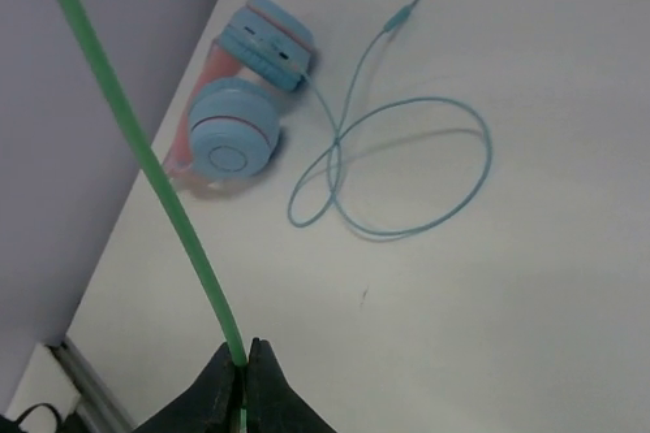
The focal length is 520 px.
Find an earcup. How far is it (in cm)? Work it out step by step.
Pixel: (232, 115)
Edges: (229, 78), (237, 176)
Size in the image = √((237 - 229)² + (176 - 78)²) = 98 px
True size ≈ 7.8 cm
Distance = focal length · true size / size in the image = 520 · 7.8 / 98 = 41.4 cm
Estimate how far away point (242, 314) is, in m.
0.412
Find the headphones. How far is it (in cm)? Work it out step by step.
Pixel: (227, 139)
Edges: (210, 178), (279, 7)
Size in the image = √((279 - 210)² + (178 - 7)²) = 184 px
True size ≈ 14.8 cm
Distance = focal length · true size / size in the image = 520 · 14.8 / 184 = 41.8 cm
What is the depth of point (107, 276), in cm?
62.8
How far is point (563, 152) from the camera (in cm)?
26.4
